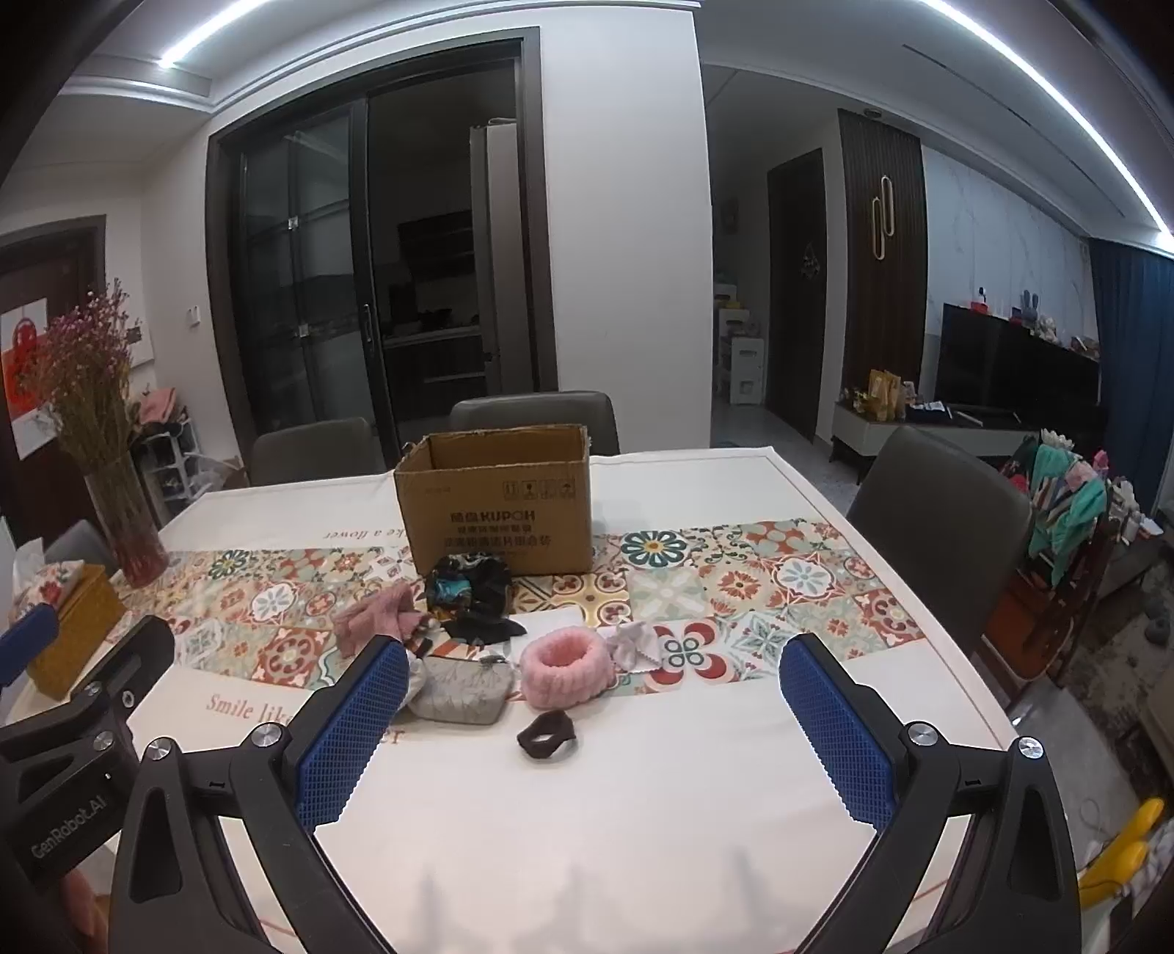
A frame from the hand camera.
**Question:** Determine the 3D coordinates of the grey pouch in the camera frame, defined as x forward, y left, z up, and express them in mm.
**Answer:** (380, 121, -170)

